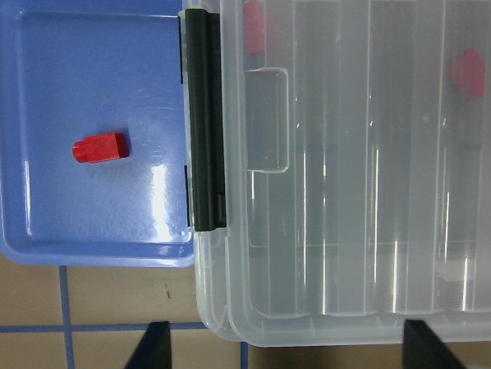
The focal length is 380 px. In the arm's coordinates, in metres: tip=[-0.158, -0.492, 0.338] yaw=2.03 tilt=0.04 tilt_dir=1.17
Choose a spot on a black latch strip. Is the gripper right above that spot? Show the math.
Black latch strip: at (202, 25)
Going straight down, the gripper lands at: (263, 197)
Offset right in the picture ≈ -0.051 m
Offset up in the picture ≈ 0.165 m
Picture right, in the arm's axes = (cos(yaw), sin(yaw)) = (cos(2.03), sin(2.03)) = (-0.443, 0.896)
Picture up, in the arm's axes = (-sin(yaw), cos(yaw)) = (-0.896, -0.443)
Move = offset right · picture right + offset up · picture up = -0.051 · (-0.443, 0.896) + 0.165 · (-0.896, -0.443) = (-0.125, -0.119) m
Goal = tip + move = (-0.158, -0.492) + (-0.125, -0.119) = (-0.283, -0.611) m
Distance to move = √((-0.125)² + (-0.119)²) = 0.173 m
Lined up (within 0.02 m)? 0.173 ≥ 0.02, so no
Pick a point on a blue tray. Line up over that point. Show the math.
Blue tray: at (87, 58)
Going straight down, the gripper lands at: (263, 197)
Offset right in the picture ≈ -0.213 m
Offset up in the picture ≈ 0.173 m
Picture right, in the arm's axes = (cos(yaw), sin(yaw)) = (cos(2.03), sin(2.03)) = (-0.443, 0.896)
Picture up, in the arm's axes = (-sin(yaw), cos(yaw)) = (-0.896, -0.443)
Move = offset right · picture right + offset up · picture up = -0.213 · (-0.443, 0.896) + 0.173 · (-0.896, -0.443) = (-0.061, -0.267) m
Goal = tip + move = (-0.158, -0.492) + (-0.061, -0.267) = (-0.219, -0.759) m
Distance to move = √((-0.061)² + (-0.267)²) = 0.274 m
Lined up to begin with (within 0.02 m)? 0.274 ≥ 0.02, so no
